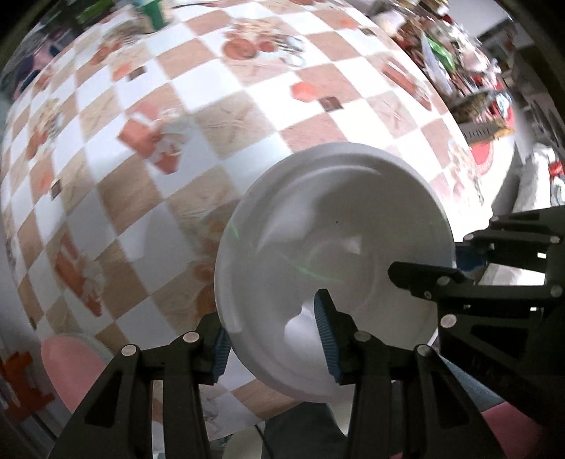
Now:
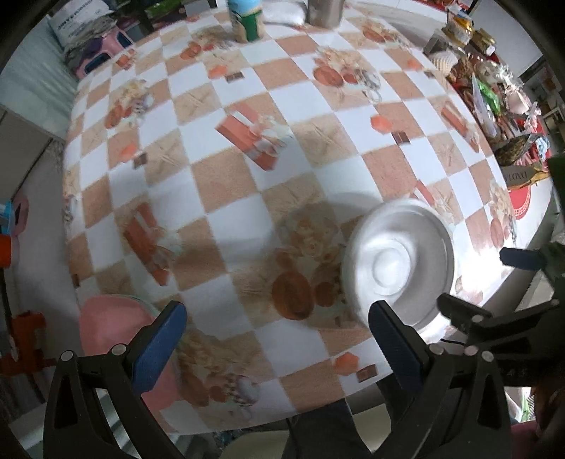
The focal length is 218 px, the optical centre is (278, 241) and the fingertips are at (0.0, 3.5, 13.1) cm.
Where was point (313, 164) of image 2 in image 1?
[220, 154]
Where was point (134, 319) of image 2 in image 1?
[83, 356]
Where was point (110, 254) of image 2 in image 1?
[50, 292]
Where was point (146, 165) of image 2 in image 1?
[62, 193]
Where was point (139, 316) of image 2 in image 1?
[87, 352]
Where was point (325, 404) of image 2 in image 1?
[289, 409]
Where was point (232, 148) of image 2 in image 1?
[133, 156]
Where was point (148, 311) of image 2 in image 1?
[92, 345]
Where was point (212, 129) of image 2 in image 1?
[113, 139]
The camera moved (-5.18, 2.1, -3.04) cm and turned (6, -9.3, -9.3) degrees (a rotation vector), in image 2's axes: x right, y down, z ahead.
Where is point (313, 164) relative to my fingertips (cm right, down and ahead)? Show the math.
Same point in image 1: (220, 154)
Lens distortion: too large to triangulate
Estimated depth ≈ 24.1 cm
Right of the camera ≈ 4.1 cm
Down from the camera ≈ -9.0 cm
Offset = (right, down, depth) - fingertips = (4.1, -9.0, 24.1) - (0.0, 3.5, 13.1) = (4.1, -12.5, 11.0) cm
Between the fingers? no
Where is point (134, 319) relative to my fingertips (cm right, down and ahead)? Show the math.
Same point in image 1: (83, 356)
Lens distortion: too large to triangulate
Estimated depth ≈ 19.8 cm
Right of the camera ≈ -16.5 cm
Down from the camera ≈ 9.0 cm
Offset = (right, down, depth) - fingertips = (-16.5, 9.0, 19.8) - (0.0, 3.5, 13.1) = (-16.5, 5.5, 6.7) cm
Between the fingers? no
